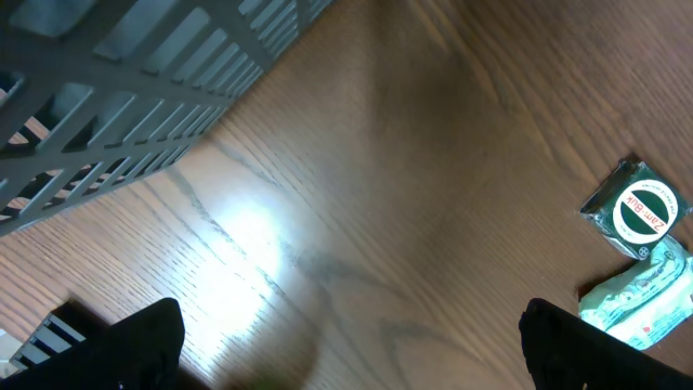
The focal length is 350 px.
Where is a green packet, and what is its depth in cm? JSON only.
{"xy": [633, 209], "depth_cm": 29.8}
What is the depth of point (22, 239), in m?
0.304
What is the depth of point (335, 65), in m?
0.293
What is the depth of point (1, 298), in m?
0.311
